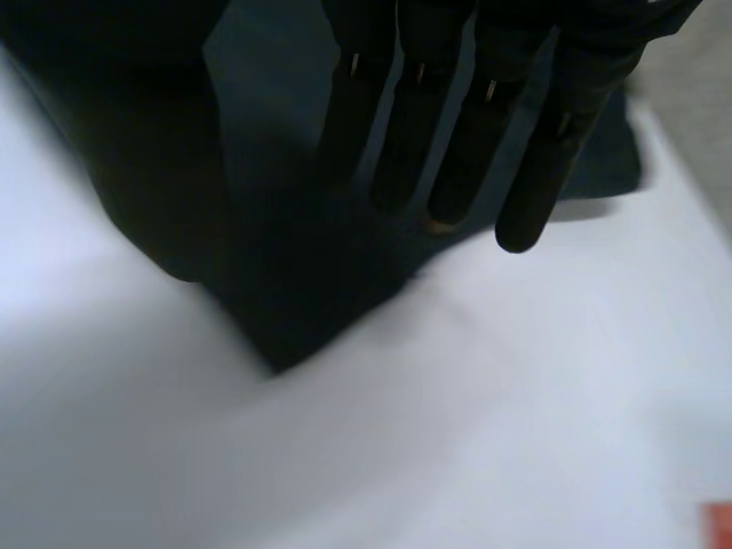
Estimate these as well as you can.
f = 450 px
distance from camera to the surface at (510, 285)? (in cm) approx. 29.2 cm
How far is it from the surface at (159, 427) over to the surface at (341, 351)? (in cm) approx. 8.1 cm
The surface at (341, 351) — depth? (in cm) approx. 20.9 cm
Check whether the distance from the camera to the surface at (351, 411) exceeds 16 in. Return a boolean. false
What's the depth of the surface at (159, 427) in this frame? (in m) approx. 0.161 m
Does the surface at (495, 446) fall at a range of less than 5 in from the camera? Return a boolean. false
